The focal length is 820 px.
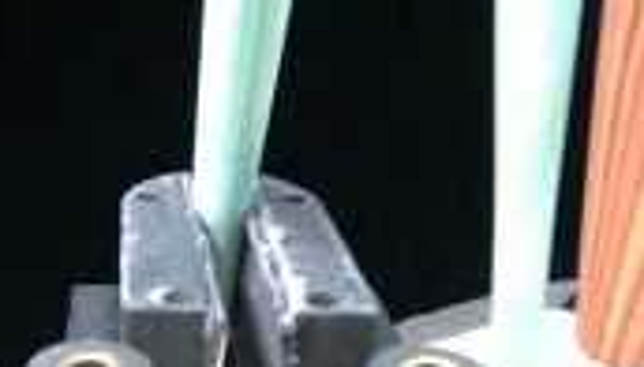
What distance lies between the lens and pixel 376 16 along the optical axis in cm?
118.1

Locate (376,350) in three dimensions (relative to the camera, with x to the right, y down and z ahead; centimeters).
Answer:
(0.5, 1.5, 7.9)

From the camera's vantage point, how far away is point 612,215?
15.1cm

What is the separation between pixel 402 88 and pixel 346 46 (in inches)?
4.67

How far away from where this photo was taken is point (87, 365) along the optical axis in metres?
0.069

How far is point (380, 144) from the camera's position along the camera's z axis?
1.271 meters

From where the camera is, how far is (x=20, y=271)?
3.593ft

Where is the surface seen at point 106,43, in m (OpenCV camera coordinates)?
(-0.278, -0.183, 1.028)

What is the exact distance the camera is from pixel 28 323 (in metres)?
1.131

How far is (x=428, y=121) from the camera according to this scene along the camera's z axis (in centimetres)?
129.3

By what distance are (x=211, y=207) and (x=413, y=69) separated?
46.14 inches

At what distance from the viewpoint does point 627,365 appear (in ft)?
0.521

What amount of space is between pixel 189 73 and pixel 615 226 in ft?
3.225

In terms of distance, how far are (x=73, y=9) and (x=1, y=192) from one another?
0.872ft

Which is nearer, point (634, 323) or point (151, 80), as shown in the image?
point (634, 323)

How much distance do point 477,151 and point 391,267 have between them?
22.6 cm

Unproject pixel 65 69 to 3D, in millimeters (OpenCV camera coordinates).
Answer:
(-330, -149, 1016)

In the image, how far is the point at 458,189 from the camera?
1.370 m

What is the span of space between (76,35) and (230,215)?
980 millimetres
